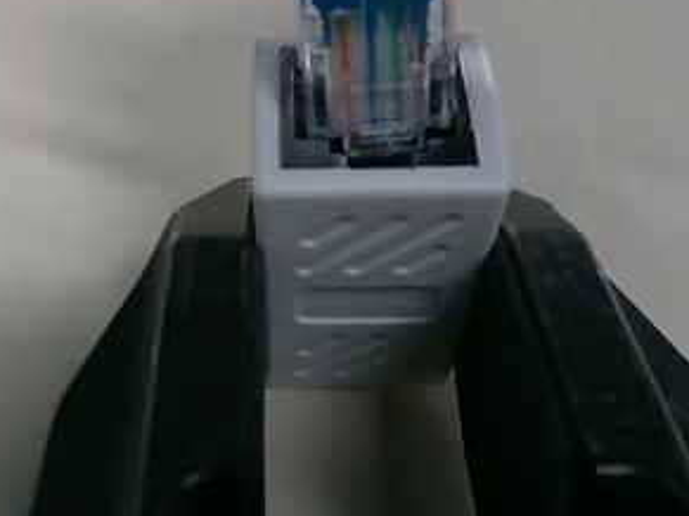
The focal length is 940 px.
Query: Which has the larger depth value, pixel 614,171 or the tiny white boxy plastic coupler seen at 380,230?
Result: pixel 614,171
